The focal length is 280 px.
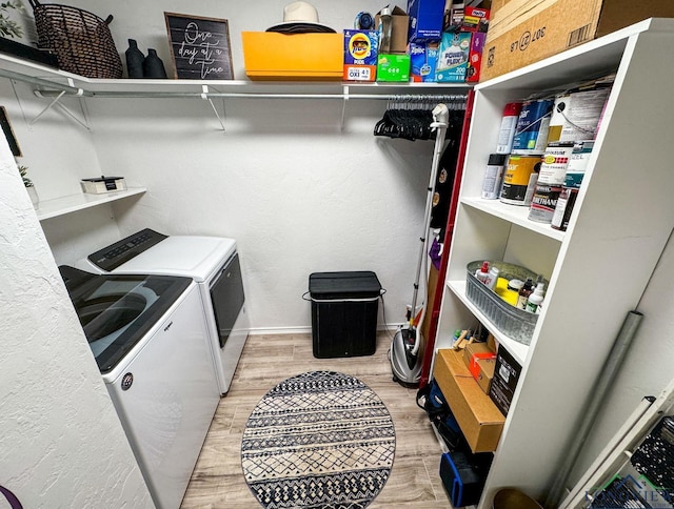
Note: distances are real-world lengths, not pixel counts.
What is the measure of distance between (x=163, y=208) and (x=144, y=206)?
12 cm

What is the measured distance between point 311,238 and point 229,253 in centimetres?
59

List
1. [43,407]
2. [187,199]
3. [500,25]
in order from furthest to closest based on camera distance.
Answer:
[187,199] > [500,25] > [43,407]

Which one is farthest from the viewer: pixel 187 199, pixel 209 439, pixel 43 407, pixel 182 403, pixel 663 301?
pixel 187 199

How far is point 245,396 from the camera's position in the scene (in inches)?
70.4

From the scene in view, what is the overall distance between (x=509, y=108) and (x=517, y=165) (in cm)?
24

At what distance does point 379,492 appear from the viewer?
1.31 metres

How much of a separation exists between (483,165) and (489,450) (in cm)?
110

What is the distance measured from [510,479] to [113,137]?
2710mm

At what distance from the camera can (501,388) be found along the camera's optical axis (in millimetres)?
993

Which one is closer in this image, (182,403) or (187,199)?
(182,403)

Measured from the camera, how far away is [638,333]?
83 centimetres

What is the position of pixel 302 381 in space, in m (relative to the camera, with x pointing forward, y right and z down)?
(1.90, -0.23, 0.86)

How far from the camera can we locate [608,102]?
609 millimetres

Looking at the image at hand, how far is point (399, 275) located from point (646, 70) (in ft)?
5.74

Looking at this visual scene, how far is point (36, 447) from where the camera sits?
0.55m

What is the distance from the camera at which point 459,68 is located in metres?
1.42

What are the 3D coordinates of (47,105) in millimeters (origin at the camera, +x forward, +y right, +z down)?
(1499, -1553, -801)

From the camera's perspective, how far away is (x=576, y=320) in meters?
0.80

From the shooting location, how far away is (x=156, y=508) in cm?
108

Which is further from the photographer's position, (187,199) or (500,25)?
(187,199)

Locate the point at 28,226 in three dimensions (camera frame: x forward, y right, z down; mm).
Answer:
(556, -614, -56)
